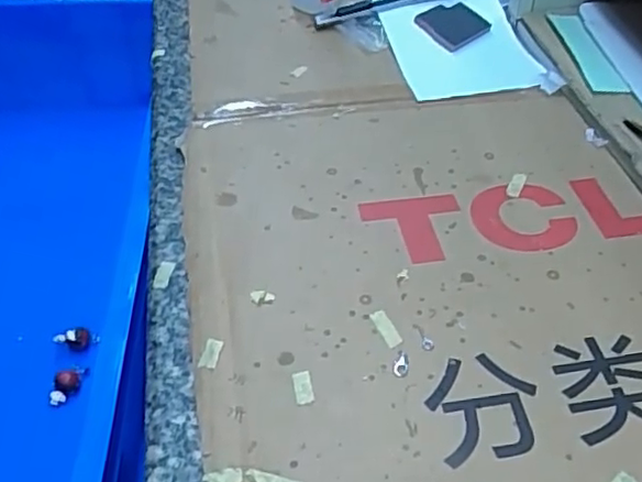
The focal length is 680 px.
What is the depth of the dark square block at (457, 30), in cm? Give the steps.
Edge pixels: (414, 21), (490, 26)
Real size ~ 5.9 cm
Size in pixels = sqrt((490 - 414)**2 + (26 - 21)**2) = 76 px
Distance = focal length * real size / size in pixels = 680 * 5.9 / 76 = 52.8 cm
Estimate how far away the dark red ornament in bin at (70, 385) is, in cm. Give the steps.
Edge pixels: (71, 368), (57, 407)
Real size ~ 3.5 cm
Size in pixels = sqrt((71 - 57)**2 + (407 - 368)**2) = 41 px
Distance = focal length * real size / size in pixels = 680 * 3.5 / 41 = 58.0 cm
